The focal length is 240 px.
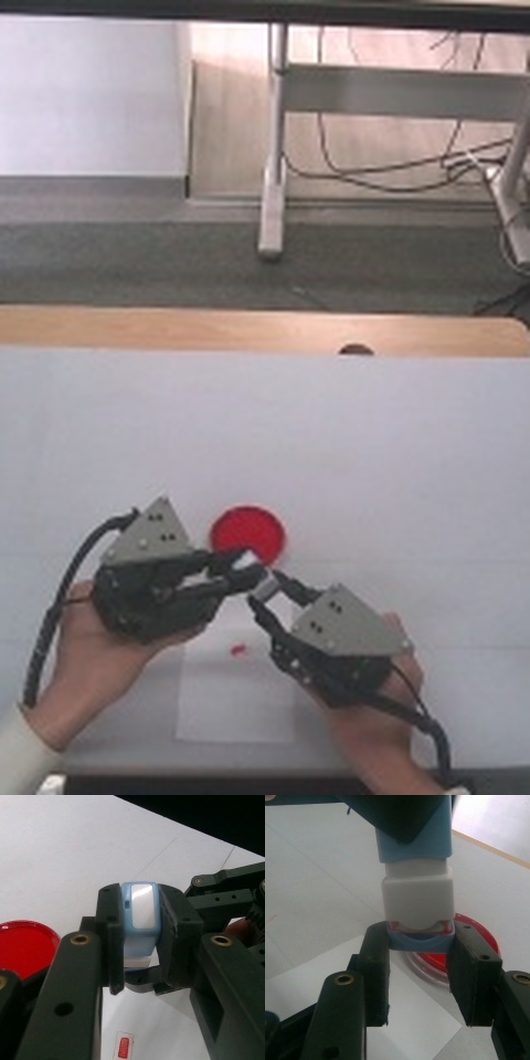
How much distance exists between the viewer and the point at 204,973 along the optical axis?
7.9 centimetres

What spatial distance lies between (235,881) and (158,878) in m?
0.182

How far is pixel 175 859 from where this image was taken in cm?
37.2

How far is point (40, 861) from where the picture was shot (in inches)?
11.98

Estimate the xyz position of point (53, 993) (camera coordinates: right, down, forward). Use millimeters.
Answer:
(-19, 16, 56)

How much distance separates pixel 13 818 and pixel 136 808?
0.229 m

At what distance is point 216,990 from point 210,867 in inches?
13.36

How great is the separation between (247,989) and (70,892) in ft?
0.815

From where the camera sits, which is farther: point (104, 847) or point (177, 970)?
point (104, 847)

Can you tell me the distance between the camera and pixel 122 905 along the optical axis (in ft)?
0.321

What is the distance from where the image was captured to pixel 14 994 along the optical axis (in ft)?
0.191

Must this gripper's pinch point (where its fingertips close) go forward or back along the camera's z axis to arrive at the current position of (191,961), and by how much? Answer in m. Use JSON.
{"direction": "back", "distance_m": 0.020}

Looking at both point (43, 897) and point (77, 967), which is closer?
point (77, 967)

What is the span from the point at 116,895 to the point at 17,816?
0.351m

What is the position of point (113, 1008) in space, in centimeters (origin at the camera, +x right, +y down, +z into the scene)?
(-1.6, 6.8, 20.0)

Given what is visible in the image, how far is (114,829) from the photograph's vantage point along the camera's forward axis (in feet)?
1.299

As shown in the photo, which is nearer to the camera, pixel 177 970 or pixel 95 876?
pixel 177 970

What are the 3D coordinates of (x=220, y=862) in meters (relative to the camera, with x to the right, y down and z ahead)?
(0.139, -0.103, 0.388)

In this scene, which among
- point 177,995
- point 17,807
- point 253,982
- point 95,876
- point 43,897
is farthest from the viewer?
point 17,807

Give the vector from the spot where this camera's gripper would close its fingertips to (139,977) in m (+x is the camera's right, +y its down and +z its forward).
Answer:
(0.004, 0.033, 0.027)

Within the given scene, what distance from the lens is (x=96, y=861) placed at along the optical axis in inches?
12.95

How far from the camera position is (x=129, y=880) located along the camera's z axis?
1.038 feet

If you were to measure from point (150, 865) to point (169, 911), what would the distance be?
0.885ft

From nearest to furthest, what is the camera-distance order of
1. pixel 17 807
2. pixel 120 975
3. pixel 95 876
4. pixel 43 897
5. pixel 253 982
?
1. pixel 253 982
2. pixel 120 975
3. pixel 43 897
4. pixel 95 876
5. pixel 17 807

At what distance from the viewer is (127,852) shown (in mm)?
359

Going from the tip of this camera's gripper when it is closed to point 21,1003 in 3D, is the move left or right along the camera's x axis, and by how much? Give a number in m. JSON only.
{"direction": "left", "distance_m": 0.030}

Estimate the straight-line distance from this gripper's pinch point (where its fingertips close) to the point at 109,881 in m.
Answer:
0.207
